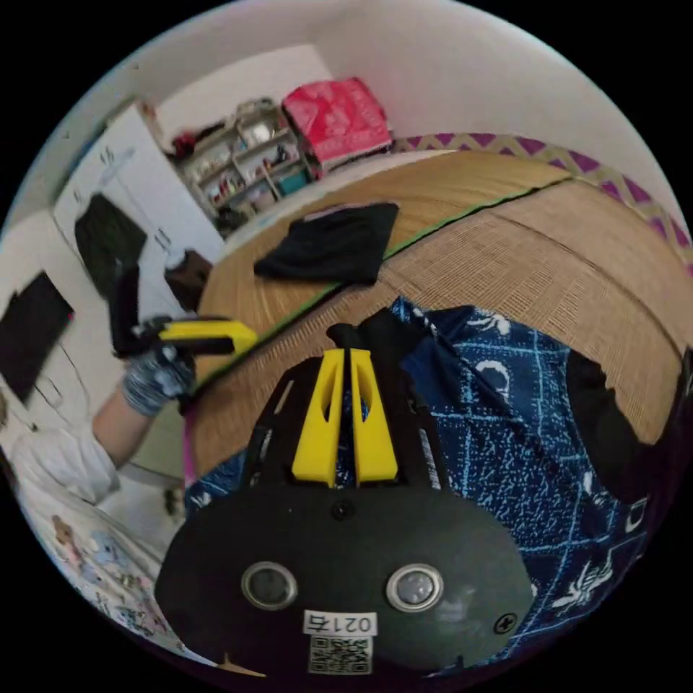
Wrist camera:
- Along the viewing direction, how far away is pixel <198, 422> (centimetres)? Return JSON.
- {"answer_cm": 33.7}
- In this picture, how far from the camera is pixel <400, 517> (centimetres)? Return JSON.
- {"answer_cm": 4.2}
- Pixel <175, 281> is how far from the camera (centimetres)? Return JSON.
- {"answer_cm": 154.8}
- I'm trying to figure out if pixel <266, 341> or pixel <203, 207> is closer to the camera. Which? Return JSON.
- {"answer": "pixel <266, 341>"}
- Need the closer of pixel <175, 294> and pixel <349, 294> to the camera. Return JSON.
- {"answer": "pixel <349, 294>"}
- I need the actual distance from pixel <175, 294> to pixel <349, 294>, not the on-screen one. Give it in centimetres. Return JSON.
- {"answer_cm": 231.2}
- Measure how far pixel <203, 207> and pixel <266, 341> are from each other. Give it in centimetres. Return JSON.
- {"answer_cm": 213.6}
